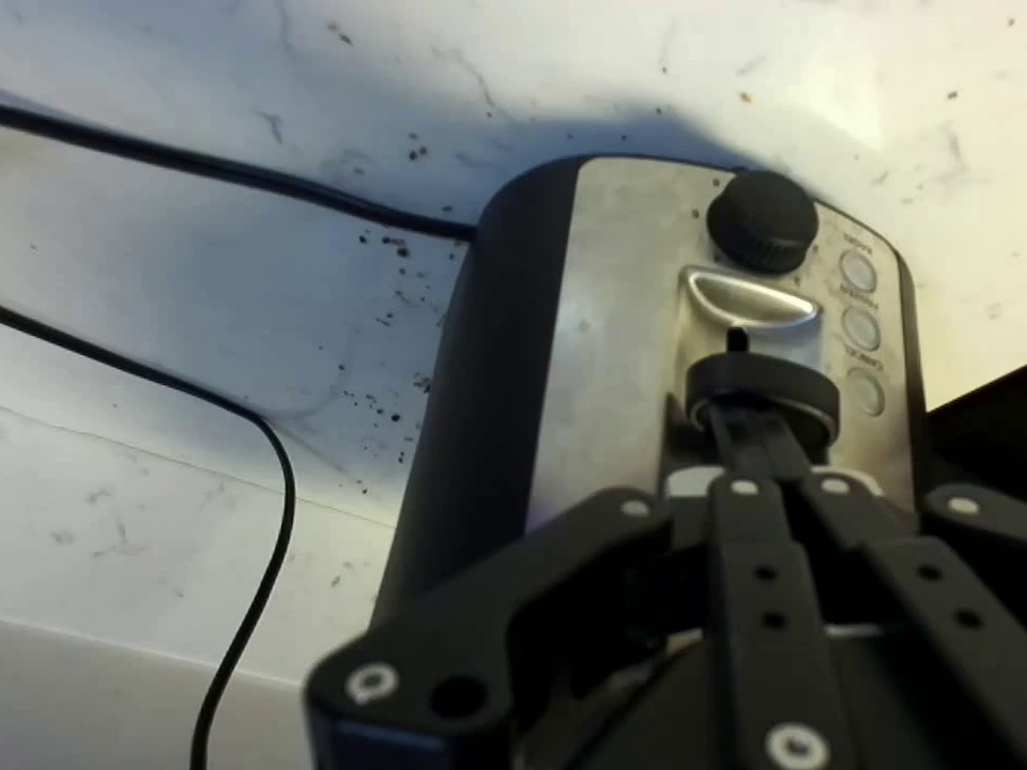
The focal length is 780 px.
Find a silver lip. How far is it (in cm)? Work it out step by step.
Location: (744, 303)
Endpoints: (685, 286), (810, 322)
Size in the image = √((810 - 685)² + (322 - 286)²) = 130 px
True size ≈ 3.8 cm
Distance = focal length × true size / size in the image = 780 × 3.8 / 130 = 22.8 cm
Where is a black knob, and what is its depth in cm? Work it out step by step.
Location: (762, 212)
Endpoints: (717, 198), (809, 244)
Size in the image = √((809 - 717)² + (244 - 198)²) = 103 px
True size ≈ 2.9 cm
Distance = focal length × true size / size in the image = 780 × 2.9 / 103 = 22.0 cm
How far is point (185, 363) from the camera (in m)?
0.389
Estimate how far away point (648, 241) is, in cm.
21.6
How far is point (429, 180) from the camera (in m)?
0.266
